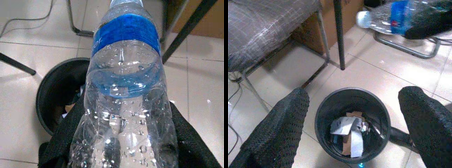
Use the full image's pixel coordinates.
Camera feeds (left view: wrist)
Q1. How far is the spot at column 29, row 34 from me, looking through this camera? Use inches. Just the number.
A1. 30.5

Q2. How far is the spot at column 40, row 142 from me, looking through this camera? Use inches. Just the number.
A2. 25.4

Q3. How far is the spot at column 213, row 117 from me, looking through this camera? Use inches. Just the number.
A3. 25.7

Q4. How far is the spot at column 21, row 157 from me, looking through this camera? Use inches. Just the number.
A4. 24.9

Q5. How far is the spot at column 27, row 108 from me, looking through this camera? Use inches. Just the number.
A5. 26.9

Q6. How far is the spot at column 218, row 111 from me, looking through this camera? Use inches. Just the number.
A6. 25.9

